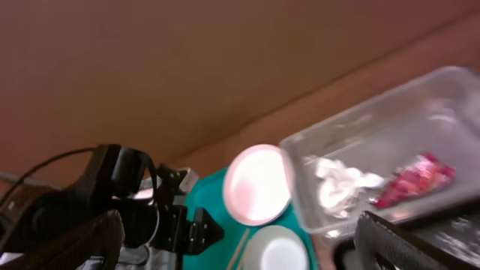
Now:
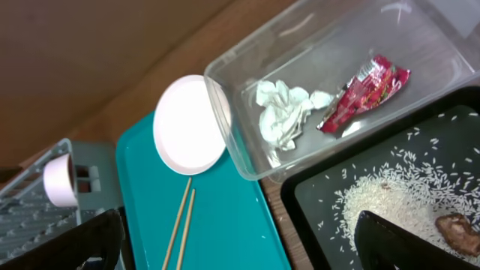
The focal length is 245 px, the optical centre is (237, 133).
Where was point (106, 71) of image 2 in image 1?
[198, 131]
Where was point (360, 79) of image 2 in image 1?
[409, 169]
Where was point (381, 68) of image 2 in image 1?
[428, 163]
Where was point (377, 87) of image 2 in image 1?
[424, 177]
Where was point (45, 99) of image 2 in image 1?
[149, 144]
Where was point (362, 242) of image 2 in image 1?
on the gripper
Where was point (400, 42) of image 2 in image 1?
[446, 145]
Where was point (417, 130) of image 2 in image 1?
[463, 221]
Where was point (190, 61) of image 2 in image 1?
[264, 134]
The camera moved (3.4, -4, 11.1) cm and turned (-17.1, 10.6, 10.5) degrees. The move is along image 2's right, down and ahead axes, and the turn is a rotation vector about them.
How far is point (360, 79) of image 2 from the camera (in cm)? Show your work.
Same point in image 1: (409, 169)
Lens distortion: small
With the camera's turn undone = (409, 169) rotated by (17.1, -10.6, -10.5) degrees = (348, 70)
Parallax in x = 348 - 360 = -12 px
Pixels from centre = 348 - 237 = 111 px
Depth = (focal length · move right - pixels from centre · move ahead) / parallax = (245 · 3.4 - 111 · 11.1) / (-12) = (833 - 1232.1) / (-12) = -399.1 / (-12) = 33.3 cm
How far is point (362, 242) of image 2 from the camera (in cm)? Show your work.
Same point in image 1: it moves with the camera, so can't triangulate
Depth ≈ 9.0 cm
